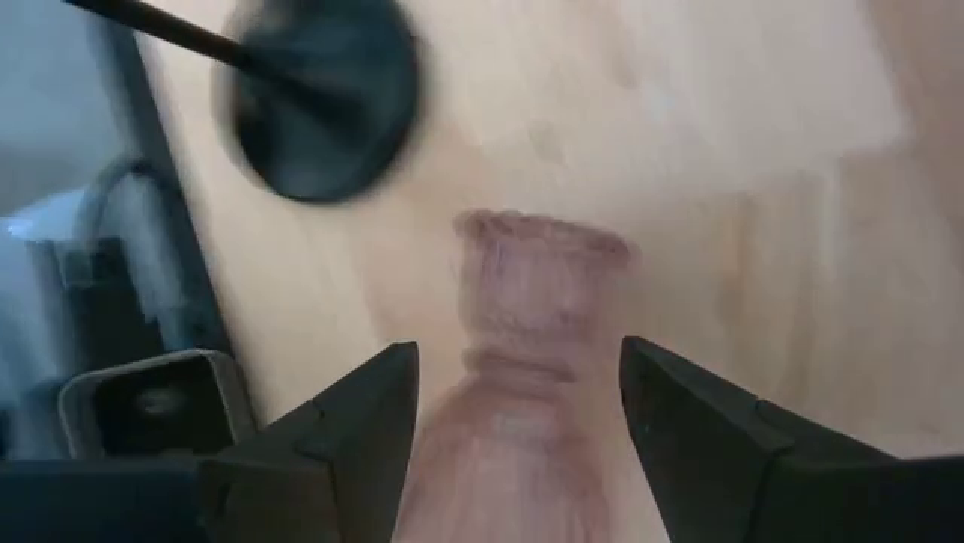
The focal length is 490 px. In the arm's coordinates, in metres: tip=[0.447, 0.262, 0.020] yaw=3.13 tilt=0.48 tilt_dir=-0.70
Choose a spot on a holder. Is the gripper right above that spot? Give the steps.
Holder: at (535, 347)
Going straight down, the gripper lands at: (538, 347)
Error right in the image ≈ -0.001 m
Error up in the image ≈ 0.000 m
Image right, in the arm's axes = (cos(yaw), sin(yaw)) = (cos(3.13), sin(3.13)) = (-1.000, 0.012)
Image up, in the arm's axes = (-sin(yaw), cos(yaw)) = (-0.012, -1.000)
Move = error right * image right + error up * image up = -0.001 * (-1.000, 0.012) + 0.000 * (-0.012, -1.000) = (0.001, 0.000) m
Goal = tip + move = (0.447, 0.262) + (0.001, 0.000) = (0.448, 0.262) m
Length of the move = sqrt(0.001^2 + 0.000^2) = 0.001 m
Lined up (within 0.02 m)? 0.001 < 0.02, so yes
